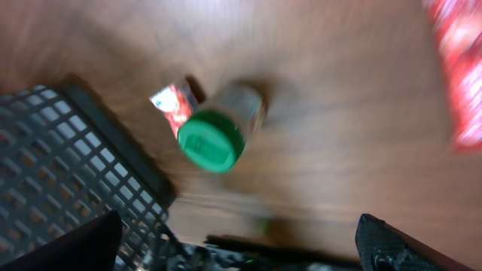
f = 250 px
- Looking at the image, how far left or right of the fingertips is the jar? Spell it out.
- Left two centimetres
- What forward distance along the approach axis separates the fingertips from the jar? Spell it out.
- Thirteen centimetres
